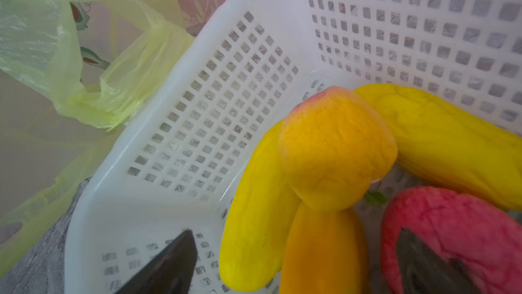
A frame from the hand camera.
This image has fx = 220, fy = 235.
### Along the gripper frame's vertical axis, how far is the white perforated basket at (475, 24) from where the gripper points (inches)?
up by 3.1

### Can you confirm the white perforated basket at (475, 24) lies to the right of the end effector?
yes

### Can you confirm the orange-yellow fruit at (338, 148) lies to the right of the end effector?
yes

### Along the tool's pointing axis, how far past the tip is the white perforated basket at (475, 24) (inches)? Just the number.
2.0

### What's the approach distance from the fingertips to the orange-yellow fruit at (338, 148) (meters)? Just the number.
0.031

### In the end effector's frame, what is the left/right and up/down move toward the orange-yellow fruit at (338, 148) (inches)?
right by 0.9, up by 1.0

